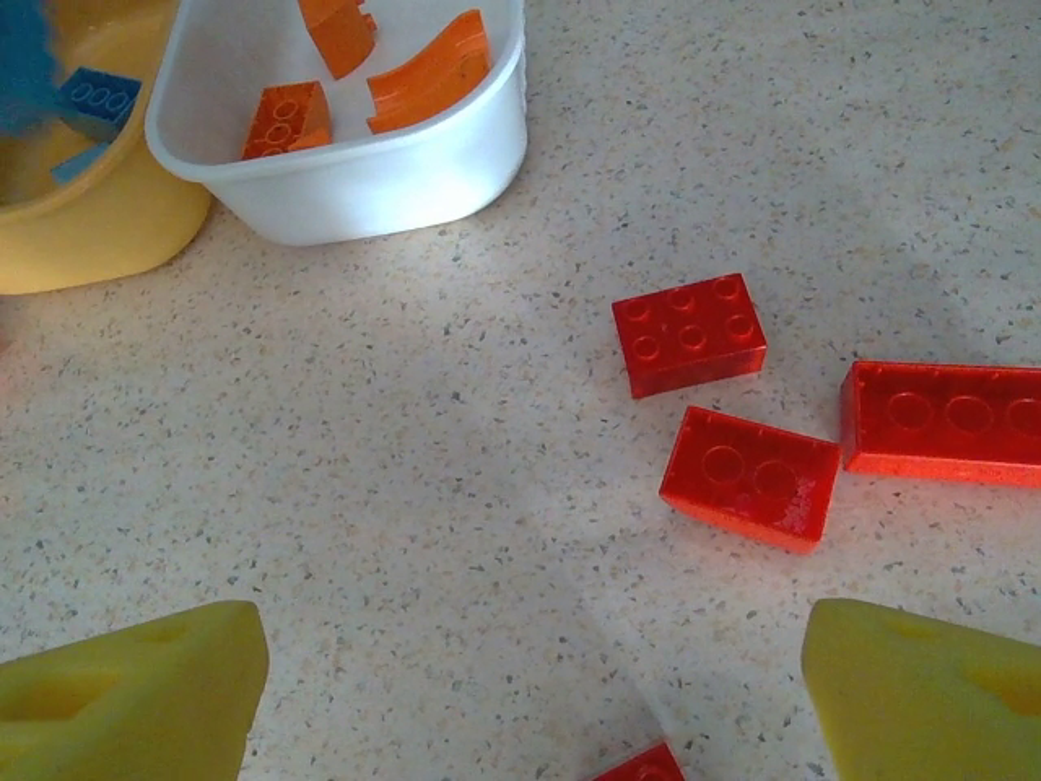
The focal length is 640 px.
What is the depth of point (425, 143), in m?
0.234
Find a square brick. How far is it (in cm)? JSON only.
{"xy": [750, 472], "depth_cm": 19.5}
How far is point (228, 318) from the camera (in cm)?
29.8
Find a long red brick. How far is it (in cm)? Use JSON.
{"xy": [944, 417], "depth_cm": 18.9}
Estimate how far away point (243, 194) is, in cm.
25.5
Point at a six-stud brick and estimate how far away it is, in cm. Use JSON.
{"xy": [687, 332], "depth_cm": 21.9}
